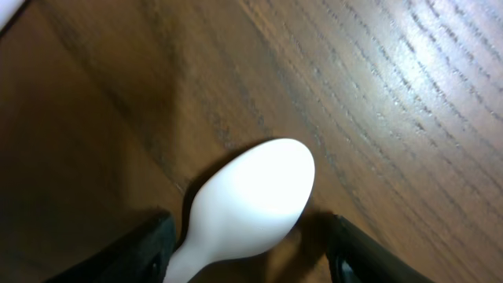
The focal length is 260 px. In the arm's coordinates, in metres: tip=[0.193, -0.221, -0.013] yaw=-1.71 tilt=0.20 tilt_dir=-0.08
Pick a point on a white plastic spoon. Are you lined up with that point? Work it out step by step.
White plastic spoon: at (250, 200)
Going straight down, the gripper lands at: (248, 234)
Error right in the picture: about 0.001 m
Error up in the picture: about 0.014 m
Picture right, in the arm's axes = (cos(yaw), sin(yaw)) = (cos(-1.71), sin(-1.71)) = (-0.139, -0.990)
Picture up, in the arm's axes = (-sin(yaw), cos(yaw)) = (0.990, -0.139)
Move = error right * picture right + error up * picture up = 0.001 * (-0.139, -0.990) + 0.014 * (0.990, -0.139) = (0.014, -0.003) m
Goal = tip + move = (0.193, -0.221) + (0.014, -0.003) = (0.207, -0.224) m
Length of the move = sqrt(0.014^2 + (-0.003)^2) = 0.014 m
Lined up (within 0.02 m)? 0.014 < 0.02, so yes
